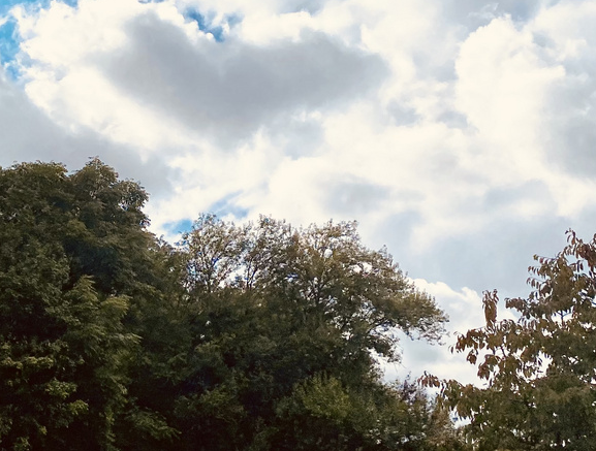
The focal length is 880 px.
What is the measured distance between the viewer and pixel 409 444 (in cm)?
3787

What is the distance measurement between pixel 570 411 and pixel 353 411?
2051 cm

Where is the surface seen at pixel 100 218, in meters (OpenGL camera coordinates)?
(-7.18, 0.25, -31.36)

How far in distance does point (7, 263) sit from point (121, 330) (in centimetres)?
464

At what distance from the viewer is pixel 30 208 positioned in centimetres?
2851

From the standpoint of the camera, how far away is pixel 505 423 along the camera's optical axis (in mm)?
16021

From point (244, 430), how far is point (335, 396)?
3.94m

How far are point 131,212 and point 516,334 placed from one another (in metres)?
19.5

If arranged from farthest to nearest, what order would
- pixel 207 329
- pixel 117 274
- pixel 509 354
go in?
pixel 207 329 → pixel 117 274 → pixel 509 354

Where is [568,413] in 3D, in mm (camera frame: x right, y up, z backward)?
(4467, -3149, -15528)

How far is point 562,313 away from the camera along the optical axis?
641 inches

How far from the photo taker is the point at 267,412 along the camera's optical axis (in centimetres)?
3692

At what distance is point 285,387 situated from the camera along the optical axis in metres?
37.5

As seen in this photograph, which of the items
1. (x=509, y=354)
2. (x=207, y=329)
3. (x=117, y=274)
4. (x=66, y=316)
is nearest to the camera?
(x=509, y=354)

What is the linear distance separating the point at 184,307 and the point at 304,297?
6.78 metres

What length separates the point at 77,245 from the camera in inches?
1187

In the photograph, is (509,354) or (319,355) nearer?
(509,354)

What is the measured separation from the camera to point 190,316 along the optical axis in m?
36.1

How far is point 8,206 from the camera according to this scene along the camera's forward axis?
2824 centimetres

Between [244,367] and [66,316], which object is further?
[244,367]

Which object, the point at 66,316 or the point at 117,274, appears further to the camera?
the point at 117,274

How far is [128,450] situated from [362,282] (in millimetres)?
14115

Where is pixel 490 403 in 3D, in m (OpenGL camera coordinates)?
(3.29, -3.10, -16.01)
